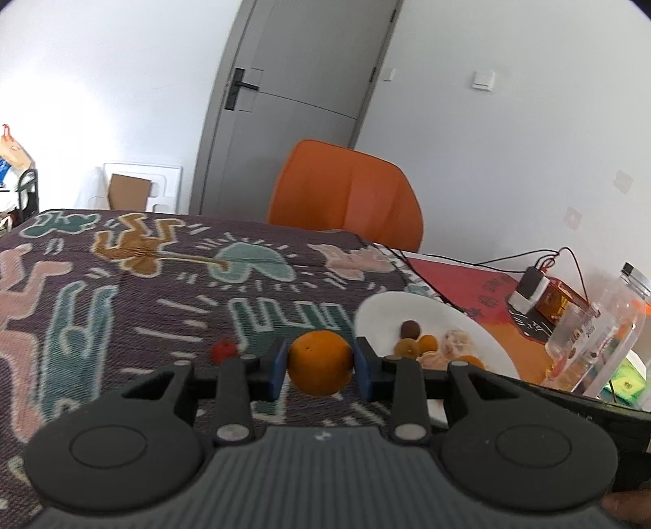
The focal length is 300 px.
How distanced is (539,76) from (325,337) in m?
1.15

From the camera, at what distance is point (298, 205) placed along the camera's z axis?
74.7 centimetres

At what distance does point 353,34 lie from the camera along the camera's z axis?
1350mm

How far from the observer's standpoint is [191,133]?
137.8 cm

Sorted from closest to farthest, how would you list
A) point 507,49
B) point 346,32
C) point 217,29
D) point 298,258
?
1. point 298,258
2. point 507,49
3. point 217,29
4. point 346,32

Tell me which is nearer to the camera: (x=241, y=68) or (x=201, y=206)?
(x=241, y=68)

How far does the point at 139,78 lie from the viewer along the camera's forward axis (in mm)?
1099

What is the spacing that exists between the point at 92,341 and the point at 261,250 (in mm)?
268

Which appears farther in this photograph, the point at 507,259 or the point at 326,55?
the point at 326,55

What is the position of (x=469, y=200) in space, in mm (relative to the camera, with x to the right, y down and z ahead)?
(546, -265, 1009)

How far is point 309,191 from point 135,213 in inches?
17.85

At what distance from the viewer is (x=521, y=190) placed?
0.81 m

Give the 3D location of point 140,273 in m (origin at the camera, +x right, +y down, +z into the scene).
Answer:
(-0.208, 0.002, 0.301)

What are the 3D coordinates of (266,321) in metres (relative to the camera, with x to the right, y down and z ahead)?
(-0.057, 0.051, 0.307)

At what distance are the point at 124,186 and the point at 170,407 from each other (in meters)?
1.69

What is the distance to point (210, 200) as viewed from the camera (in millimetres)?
1611

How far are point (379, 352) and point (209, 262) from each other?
0.772 feet

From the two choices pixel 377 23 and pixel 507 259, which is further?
pixel 377 23

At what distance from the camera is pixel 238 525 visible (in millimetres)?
34

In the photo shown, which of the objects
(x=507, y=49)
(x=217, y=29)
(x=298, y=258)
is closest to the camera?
(x=298, y=258)

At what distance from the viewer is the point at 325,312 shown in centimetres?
35.6

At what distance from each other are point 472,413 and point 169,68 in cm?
172.7

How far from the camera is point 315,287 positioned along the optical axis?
15.56 inches
